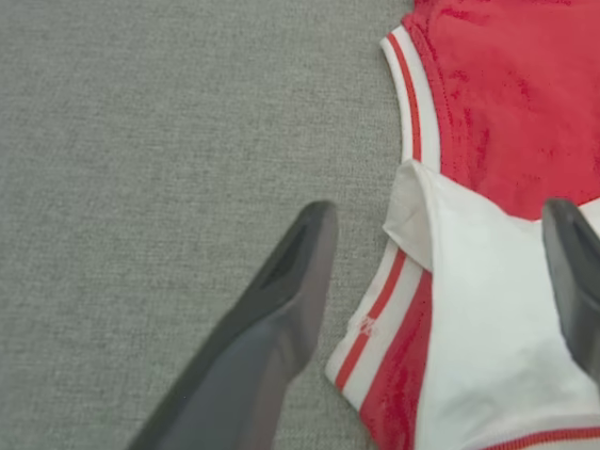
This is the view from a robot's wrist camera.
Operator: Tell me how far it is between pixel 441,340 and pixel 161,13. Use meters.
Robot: about 0.202 meters
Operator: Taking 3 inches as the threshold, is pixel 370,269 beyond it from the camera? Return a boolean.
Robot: true
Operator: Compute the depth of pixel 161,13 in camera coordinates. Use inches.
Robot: about 10.0 inches
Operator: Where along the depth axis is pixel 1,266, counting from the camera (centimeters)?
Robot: about 19.5 centimeters
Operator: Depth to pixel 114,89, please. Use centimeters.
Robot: about 23.0 centimeters
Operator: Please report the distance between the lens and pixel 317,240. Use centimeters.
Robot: about 9.7 centimeters
